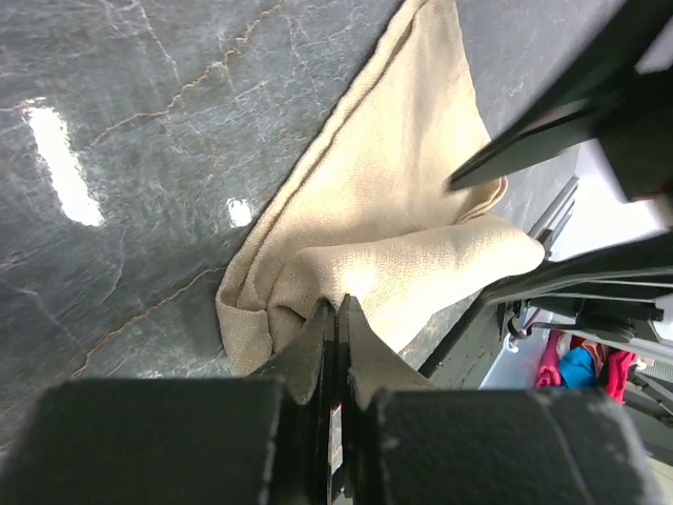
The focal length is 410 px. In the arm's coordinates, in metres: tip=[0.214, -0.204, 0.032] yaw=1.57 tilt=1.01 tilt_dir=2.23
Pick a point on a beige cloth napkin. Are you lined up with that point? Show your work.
Beige cloth napkin: at (361, 223)
Going straight down, the gripper lands at: (283, 286)
Offset right in the picture ≈ 0.050 m
Offset up in the picture ≈ 0.016 m
Picture right, in the arm's axes = (cos(yaw), sin(yaw)) = (cos(1.57), sin(1.57)) = (0.001, 1.000)
Picture up, in the arm's axes = (-sin(yaw), cos(yaw)) = (-1.000, 0.001)
Move = offset right · picture right + offset up · picture up = 0.050 · (0.001, 1.000) + 0.016 · (-1.000, 0.001) = (-0.016, 0.050) m
New position = tip + move = (0.214, -0.204) + (-0.016, 0.050) = (0.198, -0.154) m
Length of the move = √((-0.016)² + 0.050²) = 0.052 m
Lined up (within 0.02 m)? 0.052 ≥ 0.02, so no
